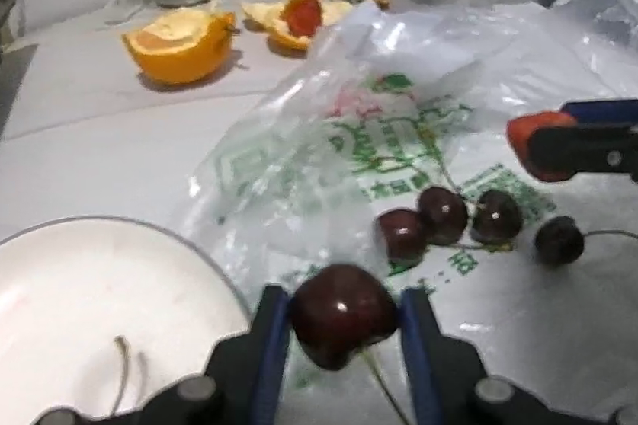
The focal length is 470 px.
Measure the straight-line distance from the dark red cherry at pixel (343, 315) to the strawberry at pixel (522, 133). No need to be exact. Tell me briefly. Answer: Close to 11 cm.
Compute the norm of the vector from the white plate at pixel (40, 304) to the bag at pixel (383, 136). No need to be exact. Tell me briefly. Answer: About 22 cm apart.
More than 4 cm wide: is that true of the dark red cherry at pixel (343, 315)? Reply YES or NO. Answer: NO
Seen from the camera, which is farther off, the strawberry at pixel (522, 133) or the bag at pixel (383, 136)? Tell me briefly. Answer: The bag, it's more distant.
